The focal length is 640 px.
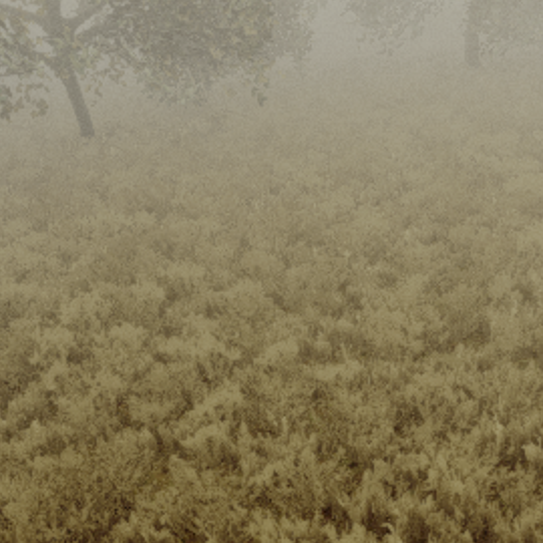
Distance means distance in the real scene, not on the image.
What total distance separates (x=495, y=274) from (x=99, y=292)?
16.6 feet

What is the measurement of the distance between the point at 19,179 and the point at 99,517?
12800 millimetres

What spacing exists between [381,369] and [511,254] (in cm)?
294

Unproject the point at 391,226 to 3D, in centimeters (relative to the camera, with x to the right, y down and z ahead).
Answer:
(185, -63, 1000)

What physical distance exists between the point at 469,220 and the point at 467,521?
20.1ft

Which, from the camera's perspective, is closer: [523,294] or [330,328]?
[330,328]

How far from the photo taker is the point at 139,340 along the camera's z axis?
273 inches

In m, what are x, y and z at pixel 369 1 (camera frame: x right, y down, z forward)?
(3.91, -10.38, 27.05)

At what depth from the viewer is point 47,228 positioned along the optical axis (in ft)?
41.1

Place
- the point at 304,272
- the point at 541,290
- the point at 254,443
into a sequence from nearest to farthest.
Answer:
the point at 254,443 → the point at 541,290 → the point at 304,272

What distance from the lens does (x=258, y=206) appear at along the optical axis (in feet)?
39.8

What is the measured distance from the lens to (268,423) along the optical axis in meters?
5.64

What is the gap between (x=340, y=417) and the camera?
18.5 ft

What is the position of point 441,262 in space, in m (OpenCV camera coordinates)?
(2.25, -0.07, 8.52)

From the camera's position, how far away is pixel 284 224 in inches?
390

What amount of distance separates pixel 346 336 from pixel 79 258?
518 centimetres

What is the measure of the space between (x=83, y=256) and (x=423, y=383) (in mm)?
6538

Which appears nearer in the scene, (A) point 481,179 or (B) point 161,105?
(A) point 481,179

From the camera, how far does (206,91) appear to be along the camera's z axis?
85.9 ft

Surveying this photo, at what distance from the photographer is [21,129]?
78.6 ft

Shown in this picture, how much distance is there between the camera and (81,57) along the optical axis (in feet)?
53.6

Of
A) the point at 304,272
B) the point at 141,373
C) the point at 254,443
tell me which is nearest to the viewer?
the point at 254,443

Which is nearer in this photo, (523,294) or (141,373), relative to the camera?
(141,373)
